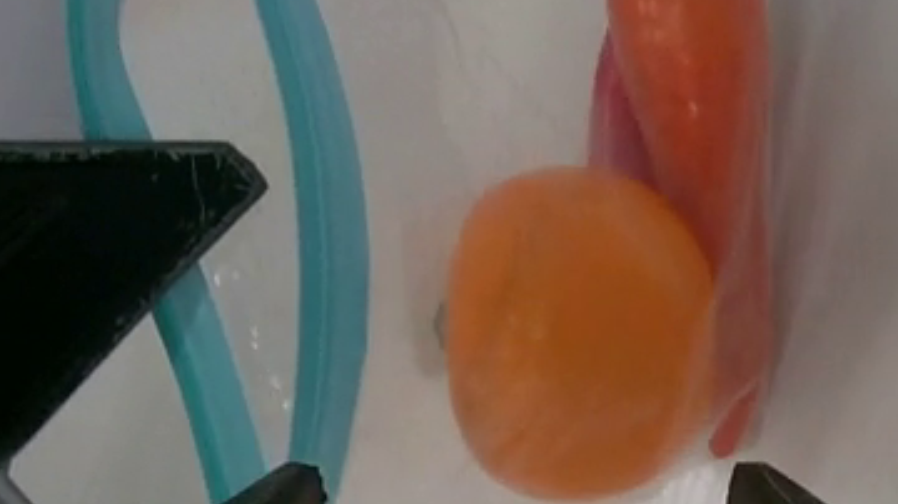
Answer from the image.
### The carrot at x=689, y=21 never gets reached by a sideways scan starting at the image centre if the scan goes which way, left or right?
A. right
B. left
B.

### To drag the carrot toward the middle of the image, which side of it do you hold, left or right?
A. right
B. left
B.

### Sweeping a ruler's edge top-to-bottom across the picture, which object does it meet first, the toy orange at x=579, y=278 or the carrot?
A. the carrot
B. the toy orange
A.

